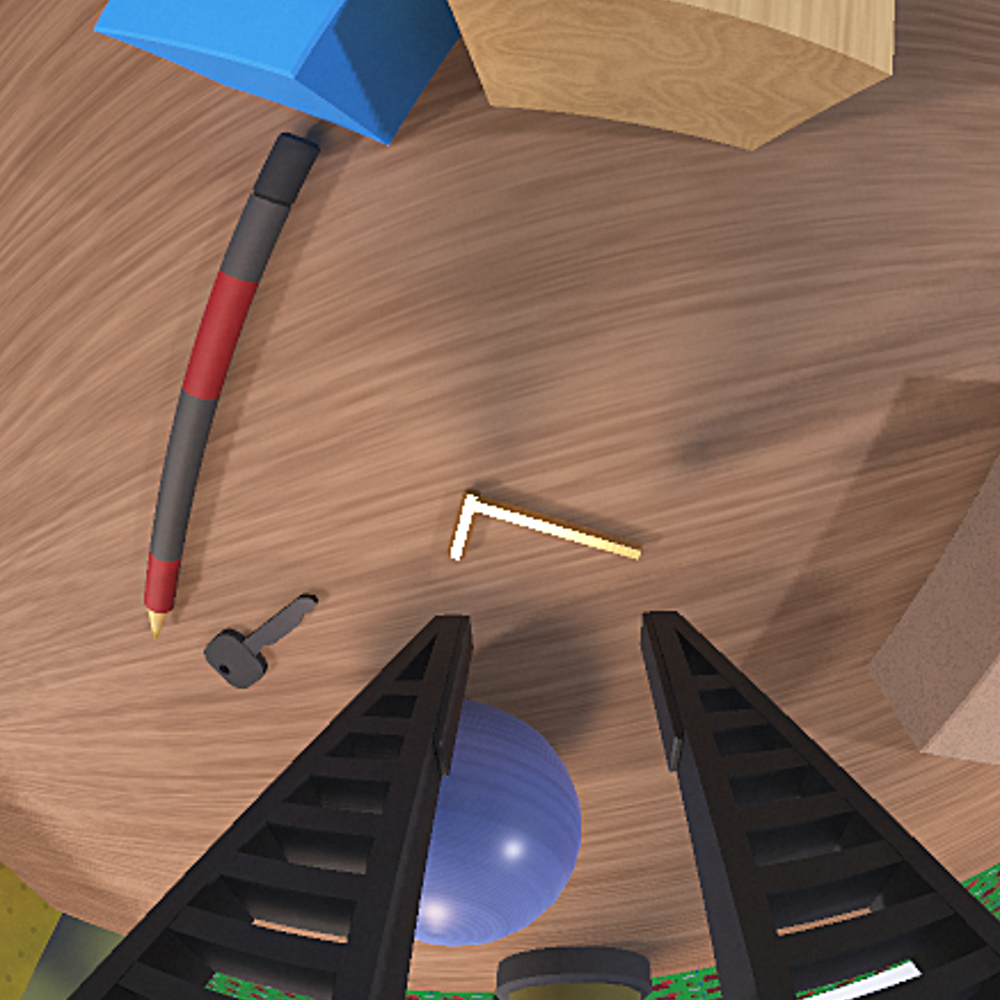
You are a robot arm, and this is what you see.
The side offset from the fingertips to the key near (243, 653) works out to 9 cm left.
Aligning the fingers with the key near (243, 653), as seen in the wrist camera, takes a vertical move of 3 cm down.
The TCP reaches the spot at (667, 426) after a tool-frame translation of 2 cm right, 3 cm up and 3 cm forward.
